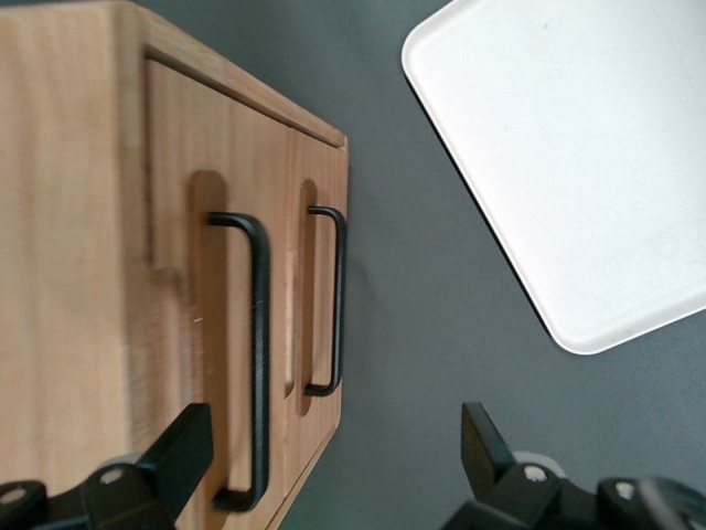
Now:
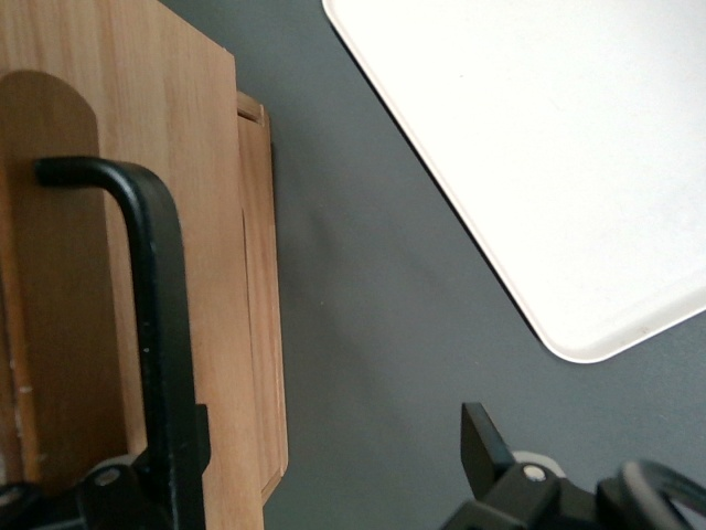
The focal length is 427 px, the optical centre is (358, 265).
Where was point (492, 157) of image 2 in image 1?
[524, 191]
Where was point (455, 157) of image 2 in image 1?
[495, 189]
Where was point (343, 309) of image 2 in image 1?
[395, 300]
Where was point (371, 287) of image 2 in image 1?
[419, 284]
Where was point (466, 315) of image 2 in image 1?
[493, 311]
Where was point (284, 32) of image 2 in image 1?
[366, 78]
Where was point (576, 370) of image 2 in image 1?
[575, 359]
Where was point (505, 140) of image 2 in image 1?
[536, 180]
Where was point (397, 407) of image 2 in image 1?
[432, 380]
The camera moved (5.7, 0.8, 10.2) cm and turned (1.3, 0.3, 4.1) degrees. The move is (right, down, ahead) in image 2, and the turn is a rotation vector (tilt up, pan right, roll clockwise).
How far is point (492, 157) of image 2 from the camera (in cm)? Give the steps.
In image 1: (524, 191)
Lens distortion: small
Without the rotation = (524, 191) rotated by (-1.3, -0.3, -4.1) degrees = (515, 190)
Shift in y = 190 - 157 = 33 px
Pixels from centre = 190 - 265 = -75 px
Depth = (focal length · move down - pixels from centre · move ahead) / shift = (427 · 0.8 - (-75) · 10.2) / 33 = (341.6 - (-765)) / 33 = 1106.6 / 33 = 33.5 cm
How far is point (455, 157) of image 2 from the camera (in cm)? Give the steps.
In image 1: (495, 189)
Lens distortion: small
Without the rotation = (495, 189) rotated by (-1.3, -0.3, -4.1) degrees = (487, 190)
Shift in y = 190 - 157 = 33 px
Pixels from centre = 190 - 265 = -75 px
Depth = (focal length · move down - pixels from centre · move ahead) / shift = (427 · 0.8 - (-75) · 10.2) / 33 = (341.6 - (-765)) / 33 = 1106.6 / 33 = 33.5 cm
